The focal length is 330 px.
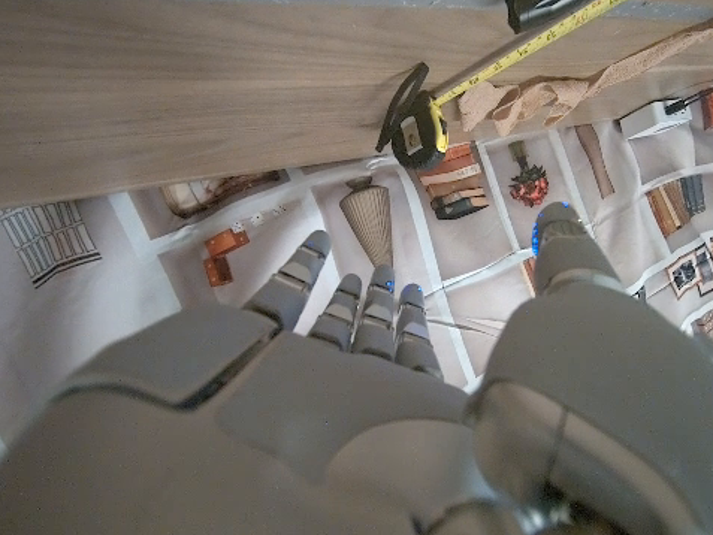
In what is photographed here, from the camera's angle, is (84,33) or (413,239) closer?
(84,33)

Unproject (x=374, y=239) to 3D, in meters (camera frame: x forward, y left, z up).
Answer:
(0.486, -0.029, 0.037)

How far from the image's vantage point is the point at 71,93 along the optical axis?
0.251 metres

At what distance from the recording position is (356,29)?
9.69 inches

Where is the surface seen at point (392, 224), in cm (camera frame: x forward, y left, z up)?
(49.3, -5.6, 5.8)

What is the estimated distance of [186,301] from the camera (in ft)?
1.413

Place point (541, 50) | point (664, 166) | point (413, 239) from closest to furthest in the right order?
point (541, 50) → point (413, 239) → point (664, 166)

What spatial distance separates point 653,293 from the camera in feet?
2.042

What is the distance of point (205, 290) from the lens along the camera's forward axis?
1.414 ft

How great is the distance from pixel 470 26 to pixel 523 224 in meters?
0.379

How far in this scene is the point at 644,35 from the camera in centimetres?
34.6

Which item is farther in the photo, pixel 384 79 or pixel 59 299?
pixel 59 299

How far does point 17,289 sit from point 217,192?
0.676 feet

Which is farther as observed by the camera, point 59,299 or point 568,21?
point 59,299

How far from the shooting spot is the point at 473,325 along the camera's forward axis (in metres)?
0.521

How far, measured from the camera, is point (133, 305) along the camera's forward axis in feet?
1.373

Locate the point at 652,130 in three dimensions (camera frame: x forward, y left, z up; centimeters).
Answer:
(64.5, -64.7, 27.8)

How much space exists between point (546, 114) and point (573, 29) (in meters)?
0.241

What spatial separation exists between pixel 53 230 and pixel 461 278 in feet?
1.632

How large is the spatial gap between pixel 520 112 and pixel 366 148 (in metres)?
0.207

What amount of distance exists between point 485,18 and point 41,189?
0.423 m

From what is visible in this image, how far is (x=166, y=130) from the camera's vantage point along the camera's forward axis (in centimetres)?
31.6

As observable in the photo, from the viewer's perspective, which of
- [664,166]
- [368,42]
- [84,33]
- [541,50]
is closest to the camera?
[84,33]
